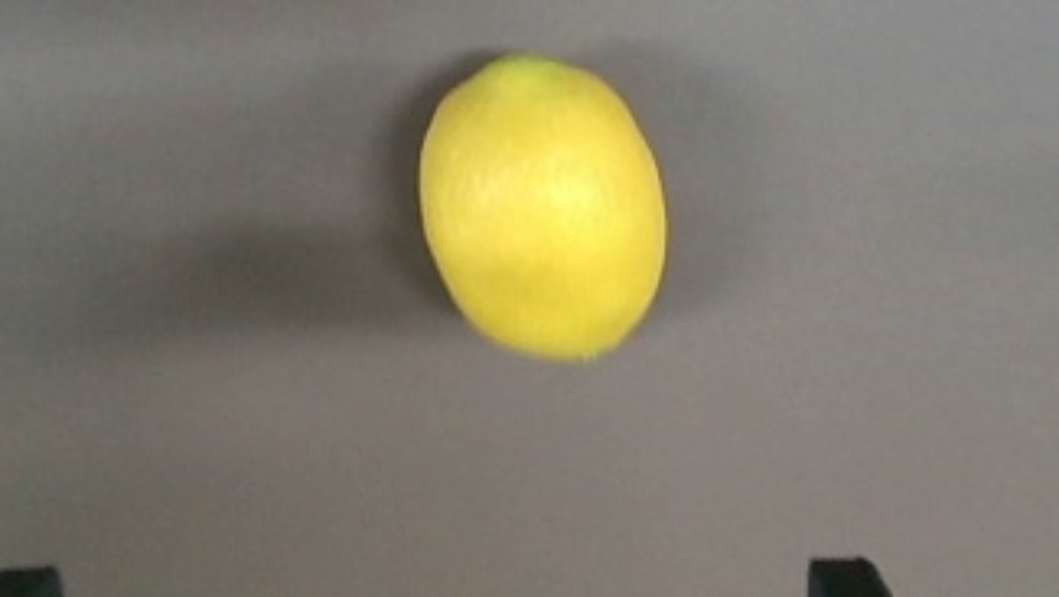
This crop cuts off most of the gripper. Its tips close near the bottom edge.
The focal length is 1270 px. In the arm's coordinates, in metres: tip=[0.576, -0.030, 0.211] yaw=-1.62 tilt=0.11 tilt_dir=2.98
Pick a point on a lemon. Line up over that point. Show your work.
Lemon: pixel (539, 177)
Going straight down, the gripper lands at: (479, 229)
Gap right in the image: about 0.014 m
Gap up in the image: about 0.013 m
Image right, in the arm's axes = (cos(yaw), sin(yaw)) = (cos(-1.62), sin(-1.62)) = (-0.049, -0.999)
Image up, in the arm's axes = (-sin(yaw), cos(yaw)) = (0.999, -0.049)
Move = gap right * image right + gap up * image up = 0.014 * (-0.049, -0.999) + 0.013 * (0.999, -0.049) = (0.012, -0.015) m
New position = tip + move = (0.576, -0.030) + (0.012, -0.015) = (0.588, -0.045) m
Length of the move = sqrt(0.012^2 + (-0.015)^2) = 0.019 m
Lined up before the move (within 0.02 m)? 0.019 < 0.02, so yes
